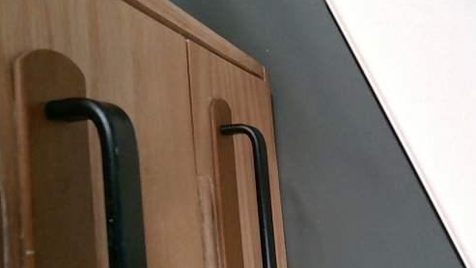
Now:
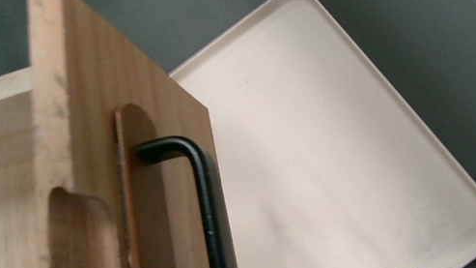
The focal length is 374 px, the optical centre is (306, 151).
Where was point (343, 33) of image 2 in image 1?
out of view
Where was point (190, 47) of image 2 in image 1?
out of view
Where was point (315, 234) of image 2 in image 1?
out of view
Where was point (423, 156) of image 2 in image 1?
out of view
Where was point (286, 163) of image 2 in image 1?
out of view
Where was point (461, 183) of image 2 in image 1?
out of view
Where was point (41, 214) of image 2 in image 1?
out of view
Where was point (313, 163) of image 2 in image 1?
out of view
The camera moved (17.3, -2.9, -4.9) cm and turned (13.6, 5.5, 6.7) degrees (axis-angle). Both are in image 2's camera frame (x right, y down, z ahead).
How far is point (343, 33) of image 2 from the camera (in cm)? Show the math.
Same point in image 1: out of view, so can't triangulate
Depth ~ 45.8 cm
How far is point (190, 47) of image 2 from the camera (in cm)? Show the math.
Same point in image 1: out of view, so can't triangulate
Depth ~ 49.2 cm
